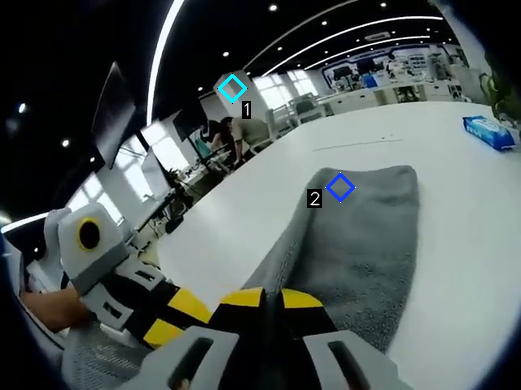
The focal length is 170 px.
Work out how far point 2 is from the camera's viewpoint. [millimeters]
248 millimetres
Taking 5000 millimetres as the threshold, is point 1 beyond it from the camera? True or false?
false
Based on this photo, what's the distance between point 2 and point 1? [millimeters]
4137 millimetres
